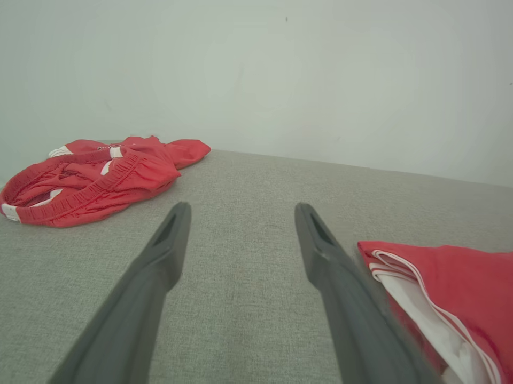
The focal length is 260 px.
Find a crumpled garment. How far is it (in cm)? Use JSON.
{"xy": [105, 178], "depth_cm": 28.9}
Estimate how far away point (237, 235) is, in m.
0.276
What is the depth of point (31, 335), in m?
0.183
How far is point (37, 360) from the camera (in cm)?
17.0
